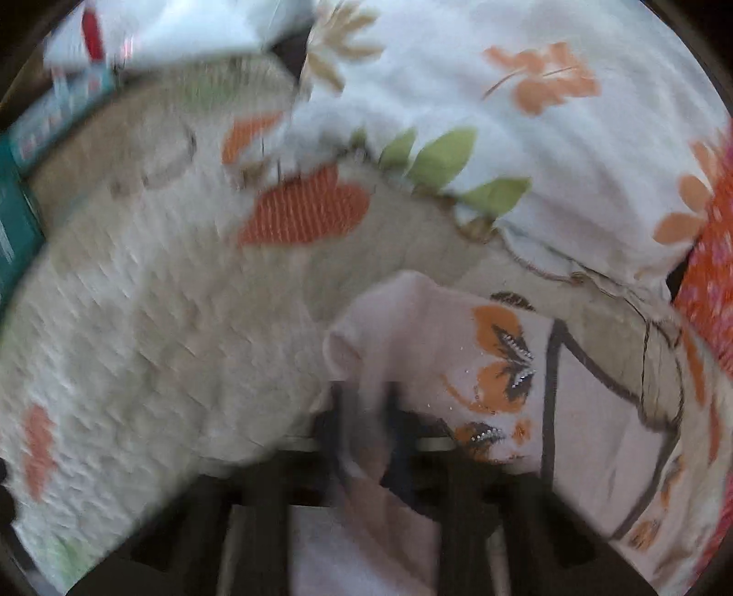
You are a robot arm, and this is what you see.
nearer the camera? point 276,104 or point 187,400 -> It's point 187,400.
Of point 343,212 and point 374,444, which lies nearer to the camera? -> Looks like point 374,444.
does point 460,160 sit further than 400 millimeters away from the lens
Reply YES or NO. -> NO.
closer one? point 230,131 / point 139,200 -> Point 139,200 is the nearer one.
Find the distance between point 460,160 and point 276,104. Measure in millimetres. -> Around 256 millimeters, point to point.
